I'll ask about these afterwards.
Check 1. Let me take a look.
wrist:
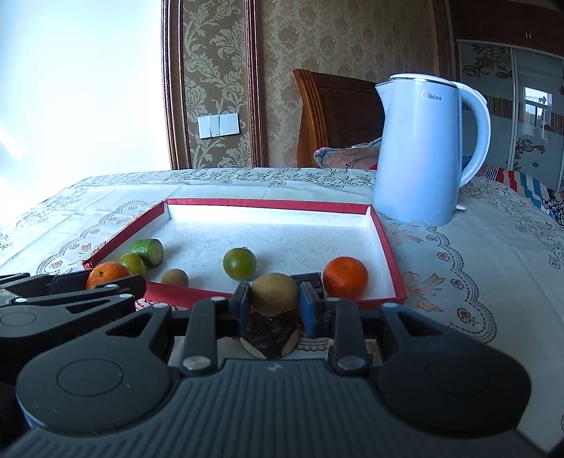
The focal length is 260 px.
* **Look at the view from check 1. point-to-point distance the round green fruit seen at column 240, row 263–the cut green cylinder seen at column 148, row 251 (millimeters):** 112
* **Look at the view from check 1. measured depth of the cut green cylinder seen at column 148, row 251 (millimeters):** 270
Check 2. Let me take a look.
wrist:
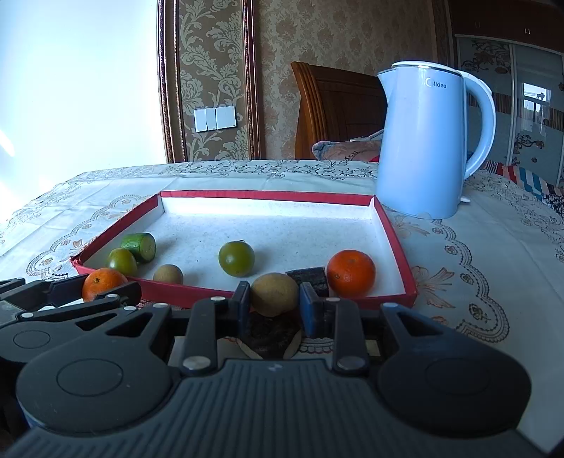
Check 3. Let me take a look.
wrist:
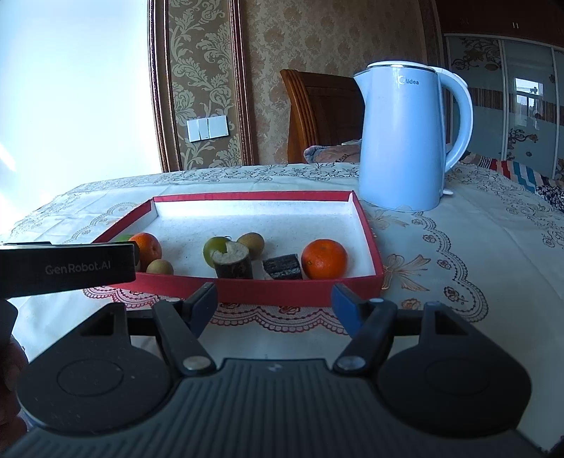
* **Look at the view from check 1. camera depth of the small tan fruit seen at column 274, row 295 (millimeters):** 134
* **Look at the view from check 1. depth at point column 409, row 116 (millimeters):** 333
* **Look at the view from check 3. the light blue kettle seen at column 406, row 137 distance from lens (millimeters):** 344
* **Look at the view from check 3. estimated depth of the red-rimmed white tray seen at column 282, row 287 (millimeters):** 200
